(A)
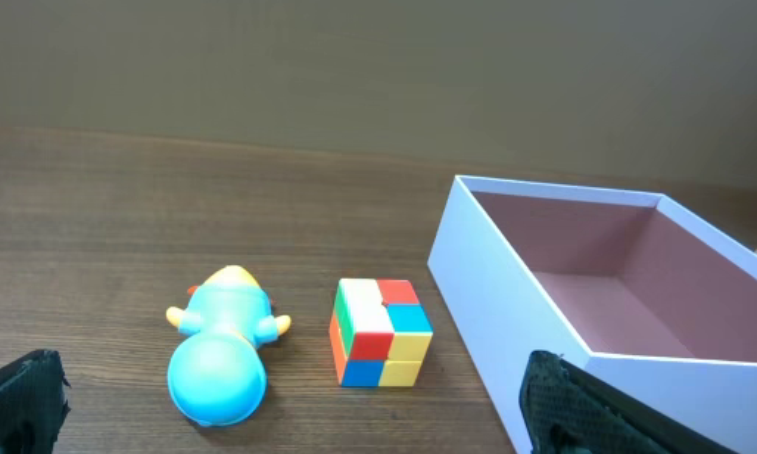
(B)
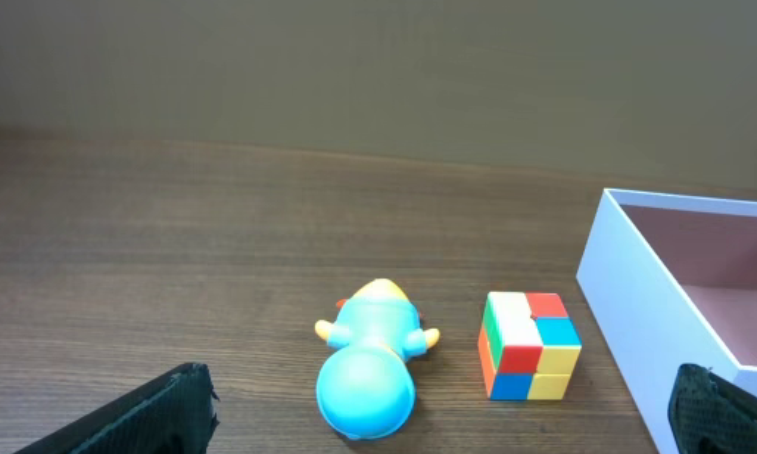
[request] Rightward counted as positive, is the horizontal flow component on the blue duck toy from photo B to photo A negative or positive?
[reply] Negative
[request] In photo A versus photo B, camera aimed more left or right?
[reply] Right
